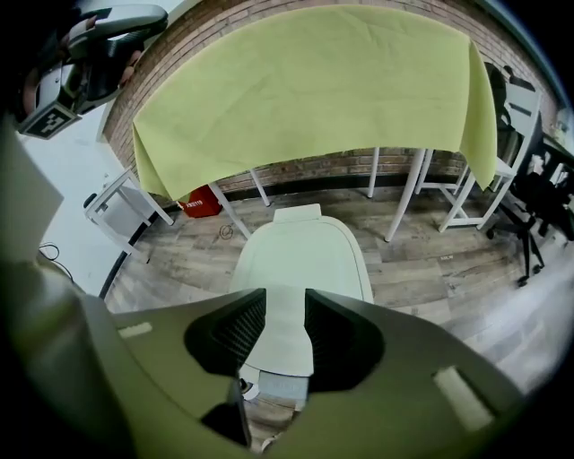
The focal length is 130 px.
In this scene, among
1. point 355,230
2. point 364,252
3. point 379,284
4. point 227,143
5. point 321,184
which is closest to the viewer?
point 227,143

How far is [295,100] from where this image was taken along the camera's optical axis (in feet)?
0.549

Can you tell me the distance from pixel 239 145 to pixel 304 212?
0.613 ft

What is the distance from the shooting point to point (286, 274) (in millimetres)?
196

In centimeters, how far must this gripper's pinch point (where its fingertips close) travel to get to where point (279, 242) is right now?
13.3

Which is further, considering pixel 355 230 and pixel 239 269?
pixel 355 230

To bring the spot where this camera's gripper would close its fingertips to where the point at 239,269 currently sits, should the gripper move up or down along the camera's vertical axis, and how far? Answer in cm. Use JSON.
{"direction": "down", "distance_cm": 2.4}

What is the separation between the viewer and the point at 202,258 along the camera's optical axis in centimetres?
80.6

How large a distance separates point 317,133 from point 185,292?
98.4 centimetres

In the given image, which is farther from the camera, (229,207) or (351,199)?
(351,199)

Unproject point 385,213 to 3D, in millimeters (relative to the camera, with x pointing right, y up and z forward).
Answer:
(558, 61, 673)

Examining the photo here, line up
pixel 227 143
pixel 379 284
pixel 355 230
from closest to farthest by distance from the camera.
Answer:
pixel 227 143 → pixel 379 284 → pixel 355 230

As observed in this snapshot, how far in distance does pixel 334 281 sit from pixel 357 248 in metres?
0.062

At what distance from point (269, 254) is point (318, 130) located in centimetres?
22.5

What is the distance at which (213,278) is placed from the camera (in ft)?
2.244

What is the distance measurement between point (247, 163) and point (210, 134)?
99mm

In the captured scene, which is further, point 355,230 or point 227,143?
point 355,230

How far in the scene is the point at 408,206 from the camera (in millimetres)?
653

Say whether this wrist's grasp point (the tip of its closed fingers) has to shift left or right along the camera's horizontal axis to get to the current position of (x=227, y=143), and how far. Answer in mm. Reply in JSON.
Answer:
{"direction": "left", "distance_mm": 112}

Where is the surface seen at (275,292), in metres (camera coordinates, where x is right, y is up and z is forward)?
(-0.016, -0.098, 0.182)

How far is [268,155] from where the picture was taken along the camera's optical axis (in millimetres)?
245

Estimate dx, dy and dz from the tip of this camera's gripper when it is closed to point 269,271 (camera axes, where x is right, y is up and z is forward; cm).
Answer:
(-2.1, -2.1, 9.9)

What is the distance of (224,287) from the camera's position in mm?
632

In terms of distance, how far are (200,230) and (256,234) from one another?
1.000m

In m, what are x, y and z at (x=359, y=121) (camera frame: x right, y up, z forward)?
(0.115, 0.165, 0.171)

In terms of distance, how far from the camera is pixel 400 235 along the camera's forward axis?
22.07 inches

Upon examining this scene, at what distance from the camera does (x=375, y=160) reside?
1.998ft
